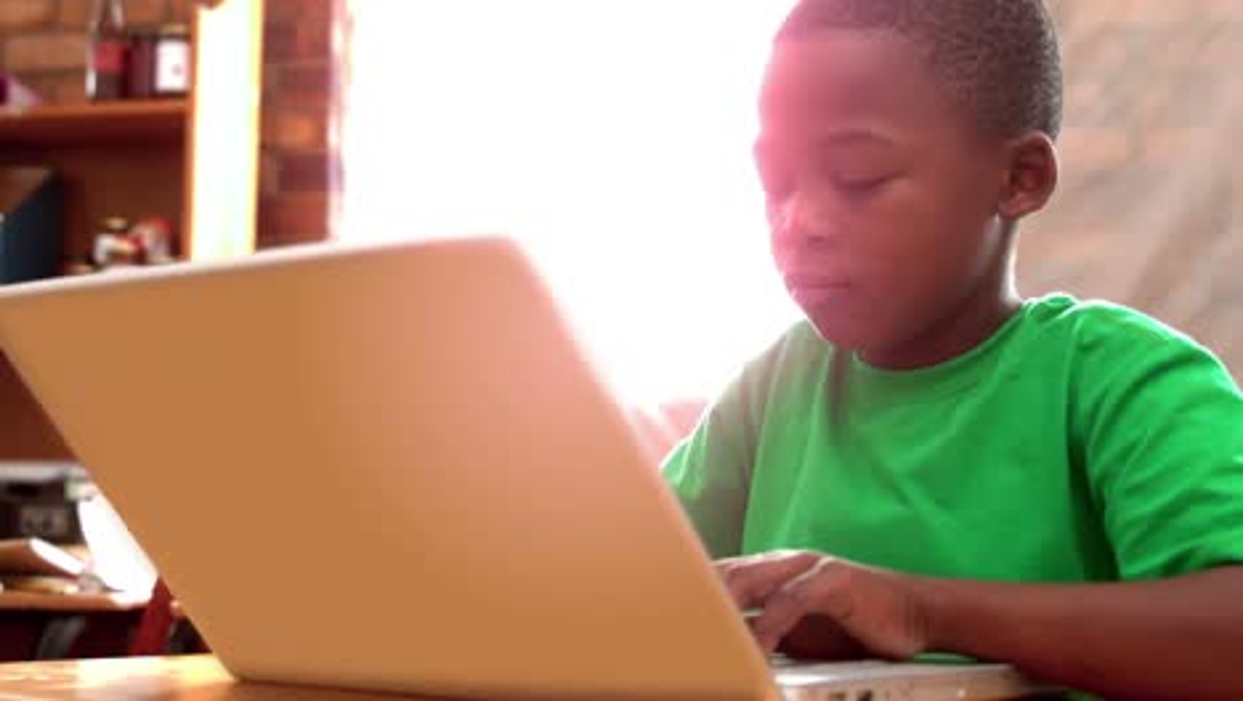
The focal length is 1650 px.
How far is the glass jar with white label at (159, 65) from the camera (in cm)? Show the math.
Endpoints: (163, 25), (163, 97)
Physical span ≈ 12.5 cm
Apparent span = 97 − 25 = 72 px
Depth = focal length × physical span / apparent span = 1650 × 12.5 / 72 = 286.5 cm
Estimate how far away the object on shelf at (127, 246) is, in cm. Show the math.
Endpoints: (91, 245), (172, 238)
Physical span ≈ 14.4 cm
Apparent span = √((172 − 91)² + (245 − 238)²) = 81 px
Depth = focal length × physical span / apparent span = 1650 × 14.4 / 81 = 293.3 cm
